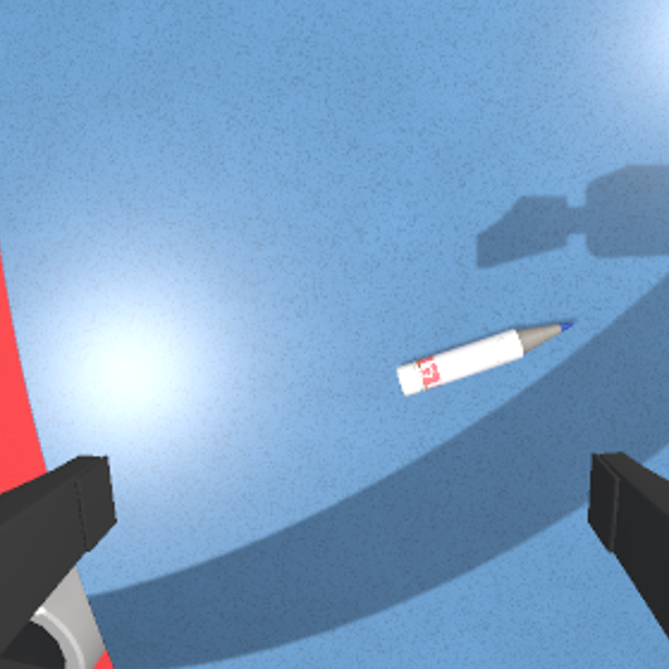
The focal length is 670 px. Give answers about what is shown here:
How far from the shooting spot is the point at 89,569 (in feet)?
1.417

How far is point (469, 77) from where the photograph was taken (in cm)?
38.1

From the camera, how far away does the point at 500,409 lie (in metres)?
0.403

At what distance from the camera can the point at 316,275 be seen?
1.311ft
